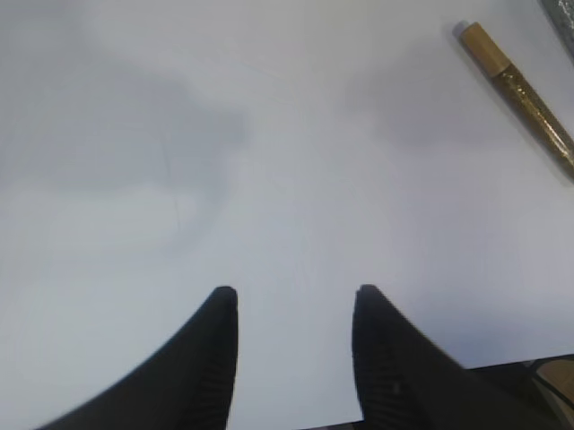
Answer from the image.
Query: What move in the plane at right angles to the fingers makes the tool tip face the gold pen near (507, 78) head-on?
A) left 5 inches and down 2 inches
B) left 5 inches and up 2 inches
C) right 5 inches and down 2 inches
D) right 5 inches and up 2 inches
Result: D) right 5 inches and up 2 inches
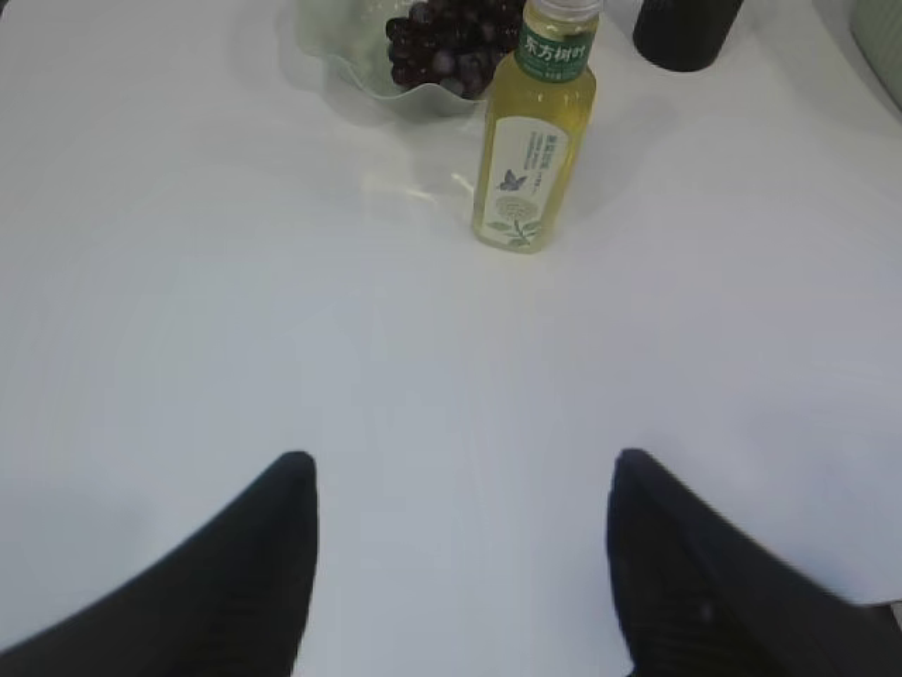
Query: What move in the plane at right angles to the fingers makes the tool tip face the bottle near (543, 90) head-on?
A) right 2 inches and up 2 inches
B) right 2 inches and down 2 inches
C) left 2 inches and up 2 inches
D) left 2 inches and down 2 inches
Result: A) right 2 inches and up 2 inches
